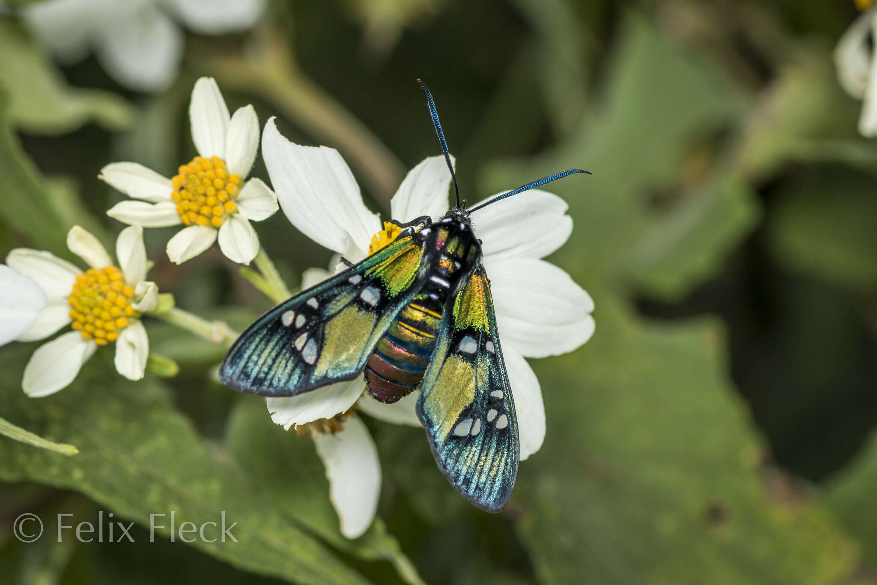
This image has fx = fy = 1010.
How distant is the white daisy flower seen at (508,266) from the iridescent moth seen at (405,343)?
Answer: 0.5 inches
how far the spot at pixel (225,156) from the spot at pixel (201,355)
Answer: 0.8 inches
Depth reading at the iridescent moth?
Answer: 2.8 inches
